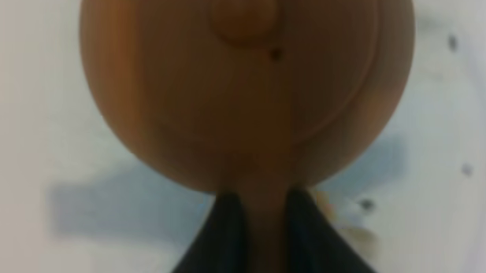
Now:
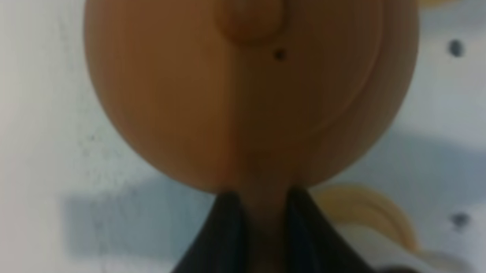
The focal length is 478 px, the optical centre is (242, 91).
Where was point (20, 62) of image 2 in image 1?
[30, 48]
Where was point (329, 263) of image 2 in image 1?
on the gripper
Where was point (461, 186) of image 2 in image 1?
[357, 170]
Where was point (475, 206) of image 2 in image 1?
[367, 186]
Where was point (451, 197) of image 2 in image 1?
[350, 177]
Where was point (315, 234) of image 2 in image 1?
on the gripper
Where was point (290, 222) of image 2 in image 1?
on the gripper
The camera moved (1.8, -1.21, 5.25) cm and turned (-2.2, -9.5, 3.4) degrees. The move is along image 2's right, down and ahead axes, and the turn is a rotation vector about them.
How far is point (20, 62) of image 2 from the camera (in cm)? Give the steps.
Same point in image 1: (30, 48)
Lens distortion: small
With the camera's turn undone = (30, 48) rotated by (2.2, 9.5, -3.4) degrees = (116, 42)
Parallax in x = 116 - 20 = 96 px
Pixels from centre = 116 - 242 = -126 px
Depth = (focal length × move right - pixels from centre × move ahead) / parallax = (478 × 1.8 - (-126) × 5.25) / 96 = (860.4 - (-661.5)) / 96 = 1521.9 / 96 = 15.9 cm
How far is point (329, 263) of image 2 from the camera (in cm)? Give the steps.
Same point in image 1: it moves with the camera, so can't triangulate
Depth by eye ≈ 8.3 cm
